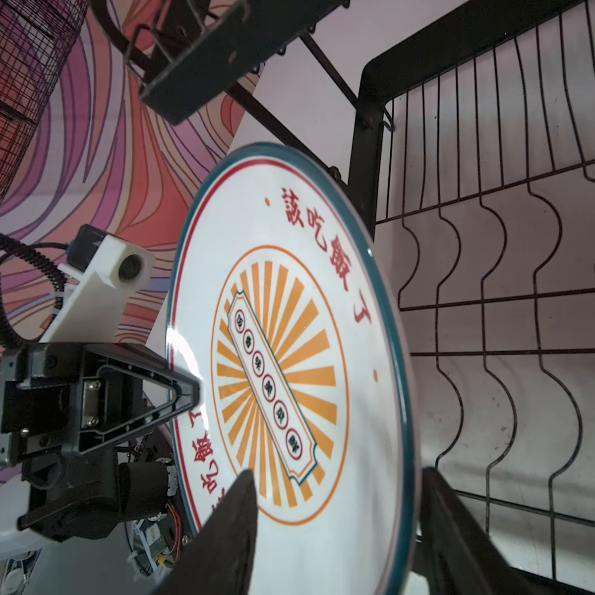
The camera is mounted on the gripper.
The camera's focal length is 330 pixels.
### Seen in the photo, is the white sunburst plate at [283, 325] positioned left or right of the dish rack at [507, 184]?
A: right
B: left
B: left

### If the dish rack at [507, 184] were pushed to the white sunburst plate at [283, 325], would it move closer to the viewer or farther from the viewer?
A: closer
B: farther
A: closer

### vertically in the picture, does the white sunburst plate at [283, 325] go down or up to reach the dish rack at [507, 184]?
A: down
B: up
B: up

